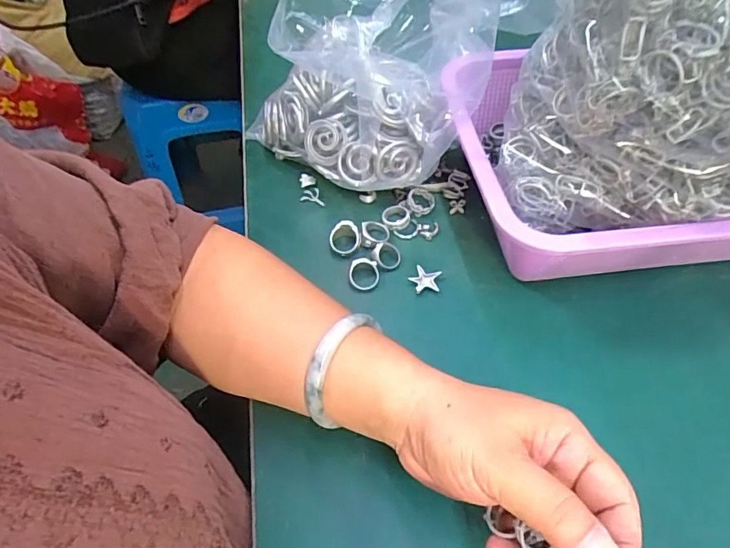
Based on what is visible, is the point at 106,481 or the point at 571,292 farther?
the point at 571,292

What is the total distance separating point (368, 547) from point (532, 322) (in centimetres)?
18.5

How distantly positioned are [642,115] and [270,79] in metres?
0.393

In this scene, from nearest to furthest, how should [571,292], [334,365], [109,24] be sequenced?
[334,365] < [571,292] < [109,24]

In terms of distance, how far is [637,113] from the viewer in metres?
0.276

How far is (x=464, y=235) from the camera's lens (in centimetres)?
40.3

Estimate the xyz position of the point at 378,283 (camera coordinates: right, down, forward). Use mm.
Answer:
(10, 7, 372)

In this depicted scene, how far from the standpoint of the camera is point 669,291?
0.365 meters

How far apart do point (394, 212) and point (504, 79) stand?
0.508ft

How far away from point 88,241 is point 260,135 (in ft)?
0.881

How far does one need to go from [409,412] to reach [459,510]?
83mm

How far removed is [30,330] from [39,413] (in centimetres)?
3.3

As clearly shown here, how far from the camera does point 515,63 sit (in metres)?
0.412

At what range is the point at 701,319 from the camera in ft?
1.157

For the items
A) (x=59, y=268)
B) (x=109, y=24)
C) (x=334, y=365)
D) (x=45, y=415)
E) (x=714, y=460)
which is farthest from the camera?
(x=109, y=24)

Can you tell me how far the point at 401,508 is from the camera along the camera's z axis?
27.8 cm

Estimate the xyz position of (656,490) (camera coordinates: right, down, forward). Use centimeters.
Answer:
(17.4, 12.9, 28.8)

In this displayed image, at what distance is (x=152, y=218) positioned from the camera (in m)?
0.273

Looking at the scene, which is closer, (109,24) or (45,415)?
(45,415)

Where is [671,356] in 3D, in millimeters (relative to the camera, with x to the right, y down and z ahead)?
(213, 57, 336)

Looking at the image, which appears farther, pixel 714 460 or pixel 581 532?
pixel 714 460

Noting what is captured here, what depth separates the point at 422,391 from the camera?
9.38 inches

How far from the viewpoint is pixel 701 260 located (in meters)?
0.372
